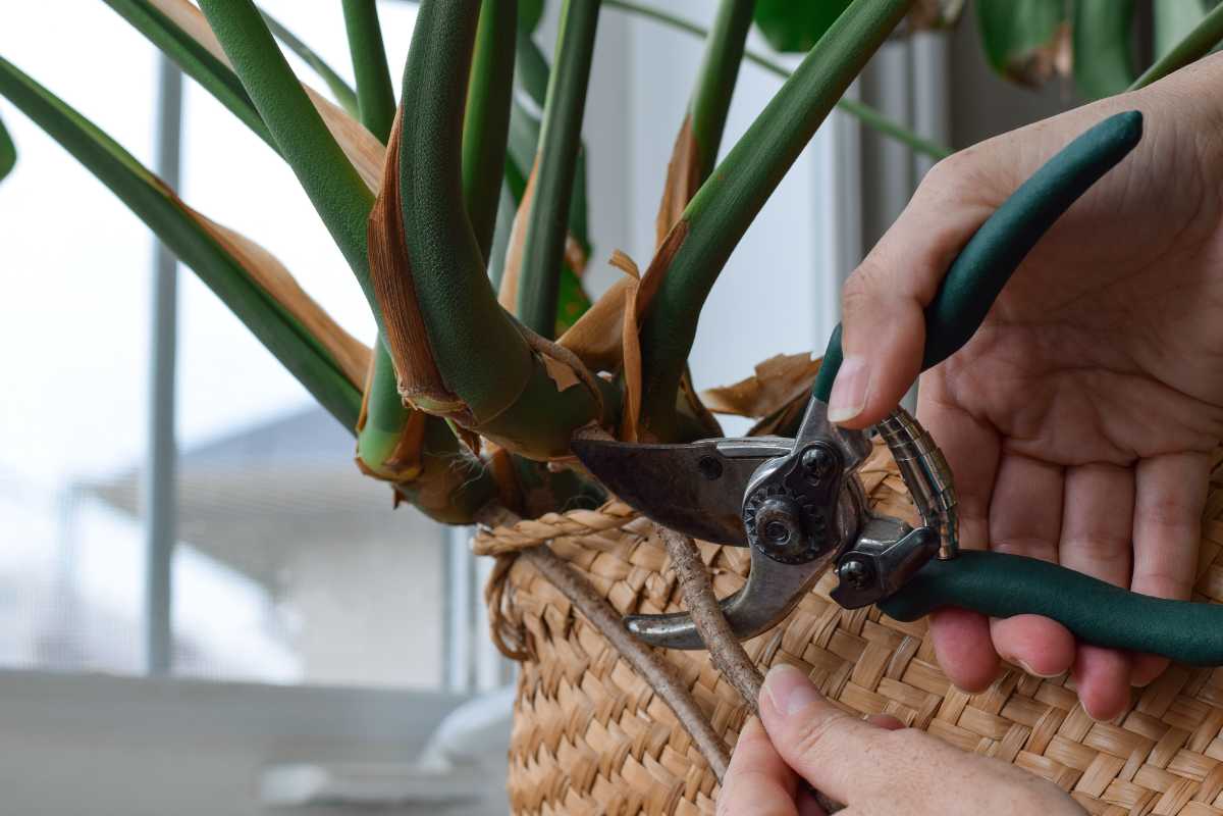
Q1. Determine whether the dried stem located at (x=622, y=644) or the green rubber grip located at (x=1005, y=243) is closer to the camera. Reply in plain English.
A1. Of the two, the dried stem located at (x=622, y=644) and the green rubber grip located at (x=1005, y=243), the one nearest the camera is the green rubber grip.

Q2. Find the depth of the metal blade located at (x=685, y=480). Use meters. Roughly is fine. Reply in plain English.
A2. The metal blade located at (x=685, y=480) sits 0.53 m from the camera.

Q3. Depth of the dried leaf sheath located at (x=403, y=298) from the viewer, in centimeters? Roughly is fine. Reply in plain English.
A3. The estimated depth of the dried leaf sheath located at (x=403, y=298) from the camera is 49 cm.

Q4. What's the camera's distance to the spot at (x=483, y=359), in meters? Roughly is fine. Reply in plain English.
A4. Relative to the camera, the spot at (x=483, y=359) sits at a depth of 0.50 m.

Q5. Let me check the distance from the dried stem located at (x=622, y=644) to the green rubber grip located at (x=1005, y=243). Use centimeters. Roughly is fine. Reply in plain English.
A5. The real-world distance between the dried stem located at (x=622, y=644) and the green rubber grip located at (x=1005, y=243) is approximately 17 cm.

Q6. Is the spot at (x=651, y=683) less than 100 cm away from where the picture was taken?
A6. yep

